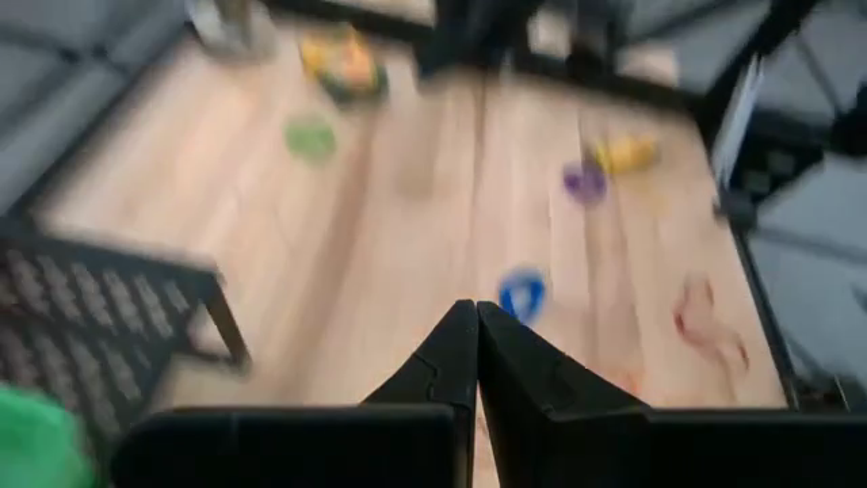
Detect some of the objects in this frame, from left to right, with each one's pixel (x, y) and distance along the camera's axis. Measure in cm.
1. black perforated basket: [94, 330], 21.6 cm
2. green object: [309, 138], 49.6 cm
3. yellow and green toy: [342, 63], 54.3 cm
4. blue ring: [534, 282], 44.6 cm
5. purple round object: [587, 183], 54.0 cm
6. yellow object: [630, 153], 56.7 cm

